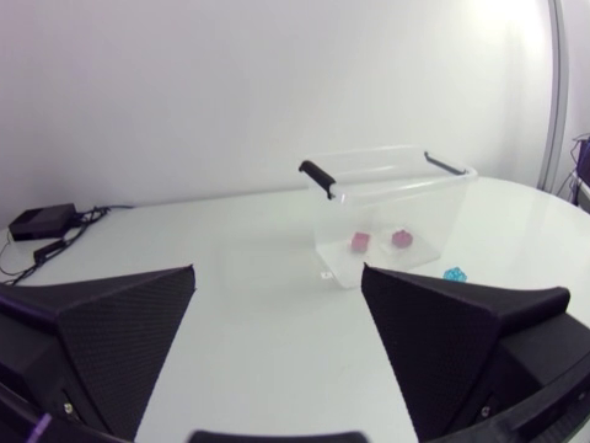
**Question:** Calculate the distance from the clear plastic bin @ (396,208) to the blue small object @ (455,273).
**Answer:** ~18.0 cm

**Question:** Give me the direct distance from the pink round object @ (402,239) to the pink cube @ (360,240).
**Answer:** ~8.6 cm

